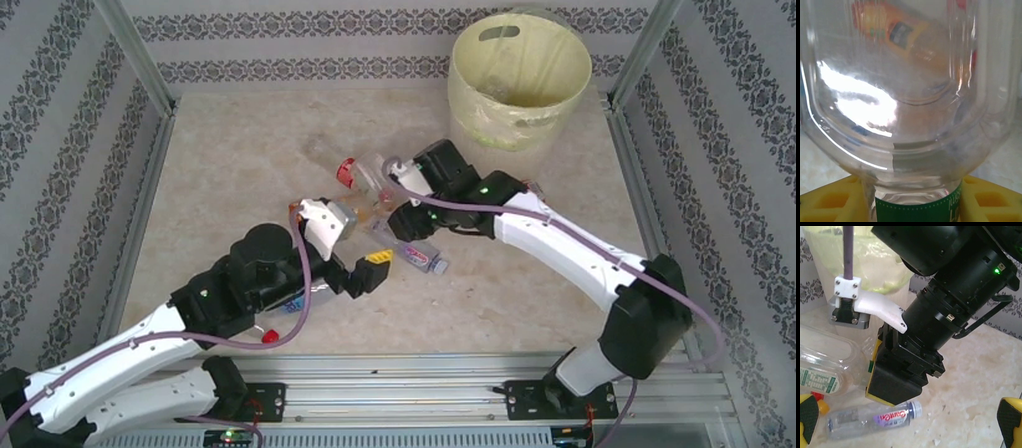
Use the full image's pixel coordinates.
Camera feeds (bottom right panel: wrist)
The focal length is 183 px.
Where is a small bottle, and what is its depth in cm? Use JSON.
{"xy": [872, 418], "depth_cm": 37.2}
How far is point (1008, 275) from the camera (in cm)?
15.2
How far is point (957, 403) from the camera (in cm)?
42.1
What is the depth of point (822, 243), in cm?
34.1
